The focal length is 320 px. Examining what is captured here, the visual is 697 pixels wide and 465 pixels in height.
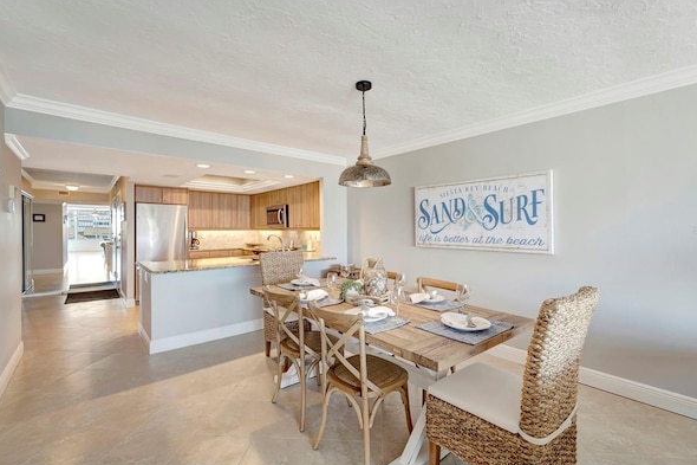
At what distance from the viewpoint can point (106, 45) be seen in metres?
1.97

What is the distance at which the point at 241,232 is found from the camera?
24.6 feet

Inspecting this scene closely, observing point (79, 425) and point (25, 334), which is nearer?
point (79, 425)

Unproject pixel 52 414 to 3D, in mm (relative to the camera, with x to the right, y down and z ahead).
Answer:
(-2122, 1306, 2359)

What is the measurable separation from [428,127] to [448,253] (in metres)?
1.47

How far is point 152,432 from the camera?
2164mm

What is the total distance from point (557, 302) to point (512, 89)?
2013mm

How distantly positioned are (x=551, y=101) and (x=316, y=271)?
3.46 m

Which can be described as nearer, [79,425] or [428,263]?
[79,425]

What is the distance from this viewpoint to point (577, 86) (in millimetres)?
2490

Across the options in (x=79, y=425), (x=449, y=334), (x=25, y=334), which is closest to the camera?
(x=449, y=334)

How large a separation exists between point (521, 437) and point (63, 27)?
3.10 m

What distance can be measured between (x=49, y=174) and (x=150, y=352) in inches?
183

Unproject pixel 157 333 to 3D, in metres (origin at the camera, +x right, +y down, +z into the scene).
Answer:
(-2.08, 1.09, 3.54)

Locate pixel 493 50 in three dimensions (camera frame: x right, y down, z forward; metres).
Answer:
(0.93, -1.17, 2.01)

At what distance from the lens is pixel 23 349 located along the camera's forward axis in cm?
348

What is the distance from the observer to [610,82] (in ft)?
7.88

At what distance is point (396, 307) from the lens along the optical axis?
2229mm

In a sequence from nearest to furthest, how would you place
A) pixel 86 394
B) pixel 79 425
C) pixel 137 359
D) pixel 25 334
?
pixel 79 425 < pixel 86 394 < pixel 137 359 < pixel 25 334

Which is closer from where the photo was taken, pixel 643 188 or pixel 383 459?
pixel 383 459

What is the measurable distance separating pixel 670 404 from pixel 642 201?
1.53 metres

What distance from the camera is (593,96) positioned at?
259cm

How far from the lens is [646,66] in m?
2.18
